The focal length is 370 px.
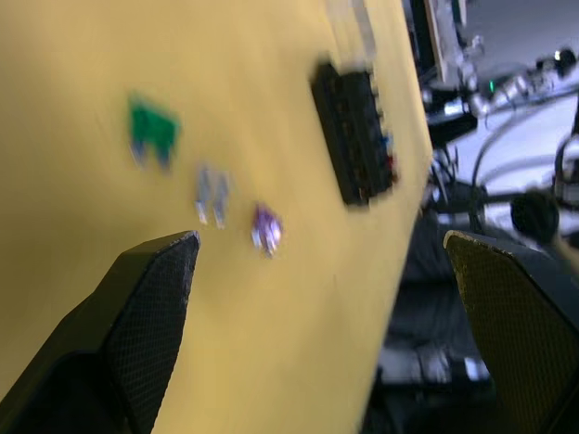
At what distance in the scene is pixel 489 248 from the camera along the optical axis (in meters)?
0.08

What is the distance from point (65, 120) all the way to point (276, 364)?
125 mm

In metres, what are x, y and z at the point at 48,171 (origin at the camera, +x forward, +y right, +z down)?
(0.093, -0.062, -0.012)

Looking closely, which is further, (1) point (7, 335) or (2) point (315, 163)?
(2) point (315, 163)

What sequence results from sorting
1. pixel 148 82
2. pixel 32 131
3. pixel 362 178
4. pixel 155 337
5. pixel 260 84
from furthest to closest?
pixel 362 178 → pixel 260 84 → pixel 148 82 → pixel 32 131 → pixel 155 337

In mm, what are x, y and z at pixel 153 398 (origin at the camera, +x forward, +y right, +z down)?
(70, -26, 35)

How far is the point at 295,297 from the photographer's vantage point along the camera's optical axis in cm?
18.6

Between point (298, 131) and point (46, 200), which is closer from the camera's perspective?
point (46, 200)

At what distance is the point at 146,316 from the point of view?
0.07 metres

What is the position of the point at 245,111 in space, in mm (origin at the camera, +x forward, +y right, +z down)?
(176, -21, -51)

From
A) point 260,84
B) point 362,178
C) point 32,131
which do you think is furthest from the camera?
point 362,178

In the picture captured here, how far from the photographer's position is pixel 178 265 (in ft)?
0.27

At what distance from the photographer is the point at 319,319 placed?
204 millimetres

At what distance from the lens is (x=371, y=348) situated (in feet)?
0.88

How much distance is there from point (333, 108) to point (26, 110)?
18.0 centimetres

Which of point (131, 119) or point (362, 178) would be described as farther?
point (362, 178)

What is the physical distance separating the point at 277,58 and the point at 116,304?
0.19 m

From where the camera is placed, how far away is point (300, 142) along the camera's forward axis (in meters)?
0.22

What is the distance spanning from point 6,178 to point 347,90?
19.5 centimetres

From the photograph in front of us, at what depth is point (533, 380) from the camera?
0.213ft

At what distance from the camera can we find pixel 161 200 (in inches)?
4.83

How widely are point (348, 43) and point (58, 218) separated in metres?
0.31

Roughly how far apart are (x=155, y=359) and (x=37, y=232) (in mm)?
47
